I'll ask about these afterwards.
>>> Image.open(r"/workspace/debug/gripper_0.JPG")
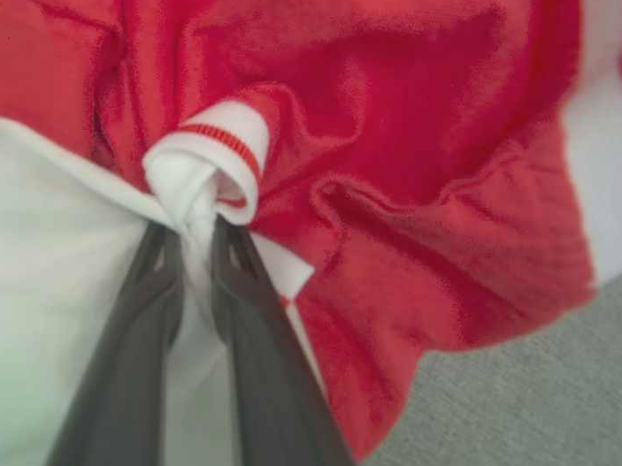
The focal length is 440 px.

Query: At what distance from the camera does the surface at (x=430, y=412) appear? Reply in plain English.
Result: It's about 15.0 cm away.
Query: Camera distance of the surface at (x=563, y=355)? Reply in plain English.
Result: About 16.5 cm.
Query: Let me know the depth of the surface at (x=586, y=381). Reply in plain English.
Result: 16.6 cm, roughly.
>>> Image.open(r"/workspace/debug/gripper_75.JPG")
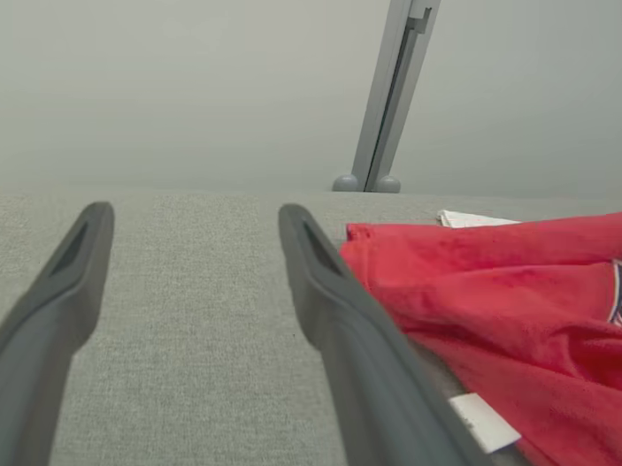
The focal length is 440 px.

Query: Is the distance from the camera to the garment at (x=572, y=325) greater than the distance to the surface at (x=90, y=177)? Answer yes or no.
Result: No
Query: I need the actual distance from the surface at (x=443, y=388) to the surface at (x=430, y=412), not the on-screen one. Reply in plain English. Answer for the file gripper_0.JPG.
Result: About 0.8 cm.
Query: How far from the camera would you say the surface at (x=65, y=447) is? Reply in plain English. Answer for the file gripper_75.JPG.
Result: About 17.6 cm from the camera.
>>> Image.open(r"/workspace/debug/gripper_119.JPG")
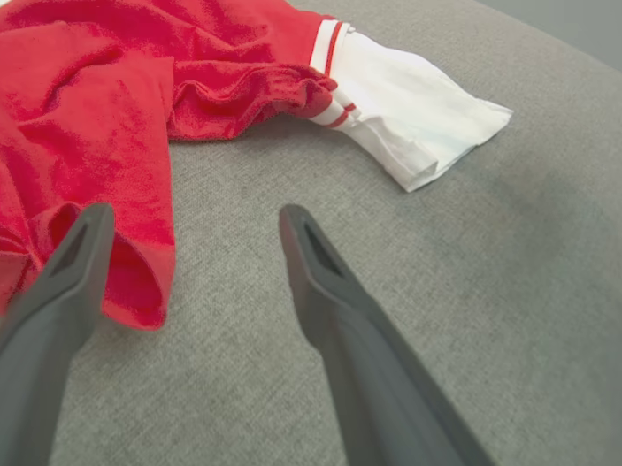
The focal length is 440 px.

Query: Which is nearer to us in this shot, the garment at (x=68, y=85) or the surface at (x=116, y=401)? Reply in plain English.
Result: The nearer one is the surface at (x=116, y=401).
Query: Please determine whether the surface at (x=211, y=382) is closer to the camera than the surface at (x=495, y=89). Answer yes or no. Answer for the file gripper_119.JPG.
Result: Yes
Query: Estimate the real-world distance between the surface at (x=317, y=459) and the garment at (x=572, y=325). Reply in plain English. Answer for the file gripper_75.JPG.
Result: About 12.3 cm, straight-line.
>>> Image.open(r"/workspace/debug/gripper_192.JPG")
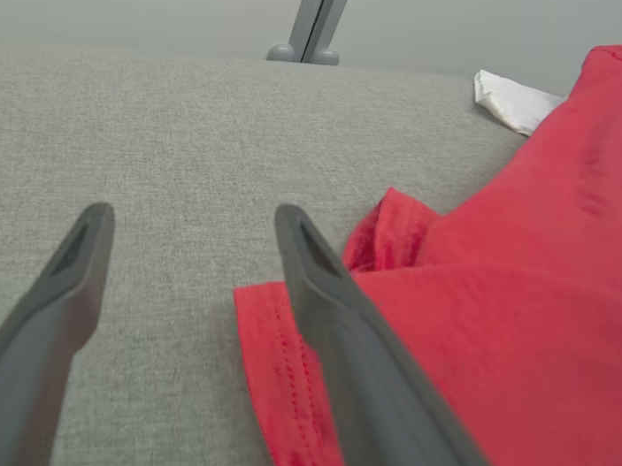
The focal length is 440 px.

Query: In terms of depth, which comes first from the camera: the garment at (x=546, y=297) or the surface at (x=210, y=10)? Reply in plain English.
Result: The garment at (x=546, y=297) is closest.
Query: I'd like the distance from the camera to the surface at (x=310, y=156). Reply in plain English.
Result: Around 24.3 cm.
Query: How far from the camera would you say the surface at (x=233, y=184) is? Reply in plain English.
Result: The camera is 20.8 cm from the surface at (x=233, y=184).
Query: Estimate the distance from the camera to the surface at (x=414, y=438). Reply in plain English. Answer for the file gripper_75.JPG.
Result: Estimated at 6.3 cm.
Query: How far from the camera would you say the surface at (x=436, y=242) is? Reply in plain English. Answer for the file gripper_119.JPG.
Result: Approximately 22.0 cm.
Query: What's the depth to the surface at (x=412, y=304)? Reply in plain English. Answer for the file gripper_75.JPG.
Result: Estimated at 24.9 cm.
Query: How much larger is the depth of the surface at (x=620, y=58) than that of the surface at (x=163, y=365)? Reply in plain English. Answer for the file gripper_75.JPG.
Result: The surface at (x=620, y=58) is farther by 49.2 cm.
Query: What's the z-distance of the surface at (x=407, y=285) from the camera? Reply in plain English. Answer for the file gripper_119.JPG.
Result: 19.8 cm or so.
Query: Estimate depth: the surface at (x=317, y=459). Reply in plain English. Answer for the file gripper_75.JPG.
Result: Around 20.1 cm.
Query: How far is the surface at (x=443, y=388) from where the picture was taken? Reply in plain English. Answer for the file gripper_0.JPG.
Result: Approximately 15.2 cm.
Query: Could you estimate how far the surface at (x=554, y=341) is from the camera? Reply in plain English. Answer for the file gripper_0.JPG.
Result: Depth: 16.5 cm.
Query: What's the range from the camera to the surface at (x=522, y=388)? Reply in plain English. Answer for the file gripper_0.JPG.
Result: That's 16.0 cm.
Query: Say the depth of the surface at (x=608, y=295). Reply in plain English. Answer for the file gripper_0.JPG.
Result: It's roughly 17.4 cm from the lens.
